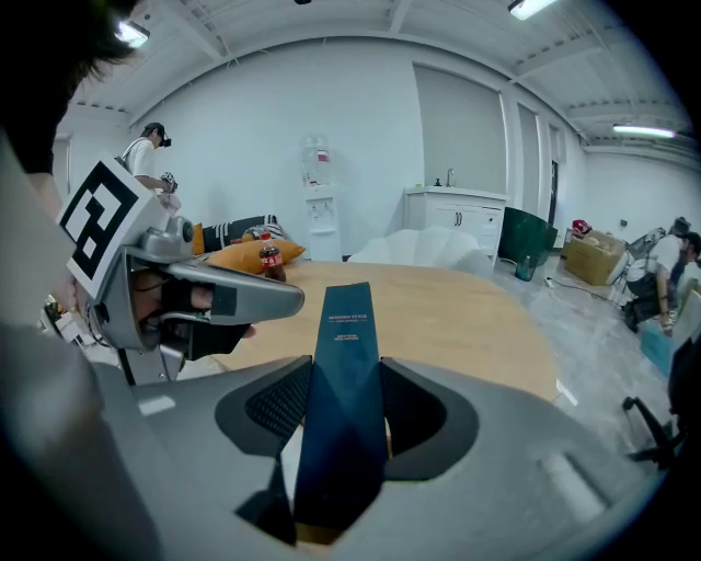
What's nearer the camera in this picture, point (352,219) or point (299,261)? Point (299,261).
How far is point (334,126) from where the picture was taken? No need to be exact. 1.3 metres.
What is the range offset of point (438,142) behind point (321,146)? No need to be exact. 0.2 metres.
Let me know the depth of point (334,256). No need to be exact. 1.5 metres.
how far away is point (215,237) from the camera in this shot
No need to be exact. 1.6 metres.
